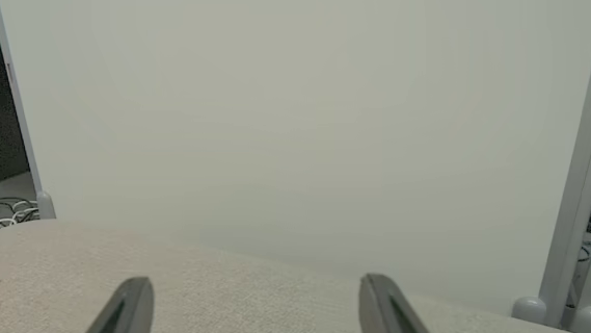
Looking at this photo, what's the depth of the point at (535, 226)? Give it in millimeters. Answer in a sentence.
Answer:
That's 661 mm.
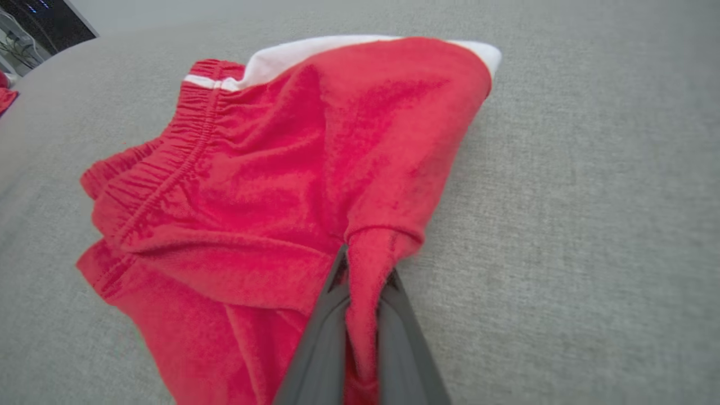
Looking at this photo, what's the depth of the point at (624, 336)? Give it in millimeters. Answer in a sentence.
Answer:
That's 88 mm.
